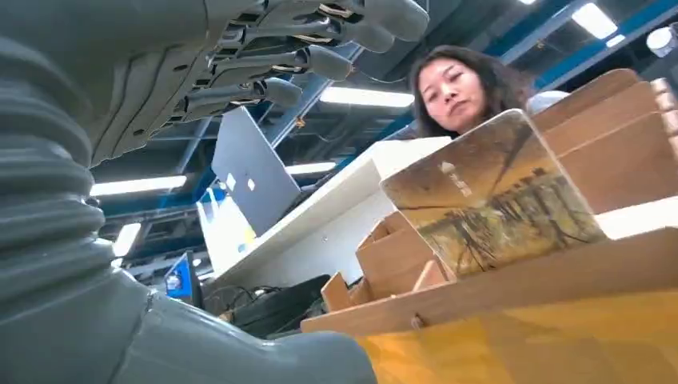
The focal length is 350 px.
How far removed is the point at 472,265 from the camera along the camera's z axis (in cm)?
12.7

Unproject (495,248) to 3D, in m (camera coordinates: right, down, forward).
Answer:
(0.051, 0.017, 0.119)

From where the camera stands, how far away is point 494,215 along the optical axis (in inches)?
4.39

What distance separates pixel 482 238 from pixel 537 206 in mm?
22

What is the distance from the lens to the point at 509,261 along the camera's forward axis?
11.9 cm

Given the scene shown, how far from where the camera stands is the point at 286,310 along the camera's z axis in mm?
814

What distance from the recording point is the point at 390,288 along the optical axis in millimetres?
251

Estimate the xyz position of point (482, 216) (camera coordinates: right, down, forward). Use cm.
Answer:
(4.5, 0.6, 11.4)

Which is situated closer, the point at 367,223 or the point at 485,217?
the point at 485,217

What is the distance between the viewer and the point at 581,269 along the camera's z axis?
0.104 m

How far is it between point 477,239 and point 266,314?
76.9 cm

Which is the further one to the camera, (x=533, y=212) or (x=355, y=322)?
(x=355, y=322)

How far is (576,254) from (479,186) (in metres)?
0.035

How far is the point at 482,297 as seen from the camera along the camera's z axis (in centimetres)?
12.6

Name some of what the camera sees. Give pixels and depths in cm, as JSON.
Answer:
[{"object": "picture card", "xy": [487, 197], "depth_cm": 10.9}]

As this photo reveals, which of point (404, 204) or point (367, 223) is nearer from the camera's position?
point (404, 204)

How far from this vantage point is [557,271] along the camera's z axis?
0.109m
